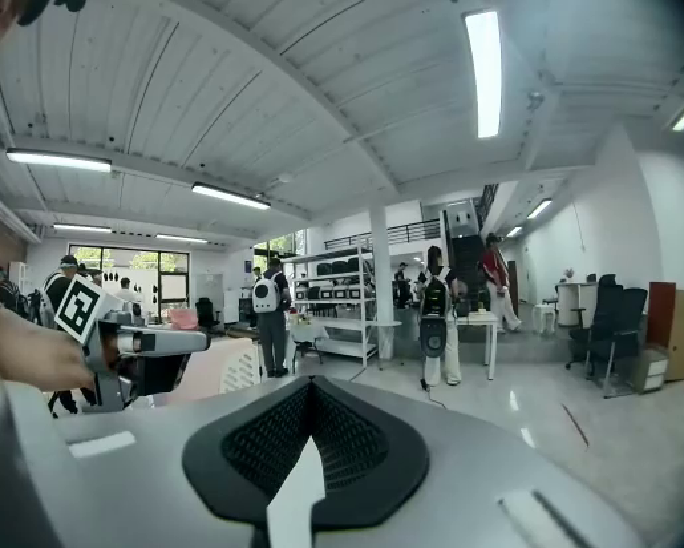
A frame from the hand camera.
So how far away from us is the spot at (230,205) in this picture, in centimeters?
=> 330.3 cm
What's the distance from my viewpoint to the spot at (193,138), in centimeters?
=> 158.2 cm
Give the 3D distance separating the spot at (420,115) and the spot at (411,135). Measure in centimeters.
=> 48.7 cm
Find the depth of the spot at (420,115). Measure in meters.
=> 1.586 m
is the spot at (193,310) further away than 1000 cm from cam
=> no
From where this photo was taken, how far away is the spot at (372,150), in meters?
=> 2.294 m
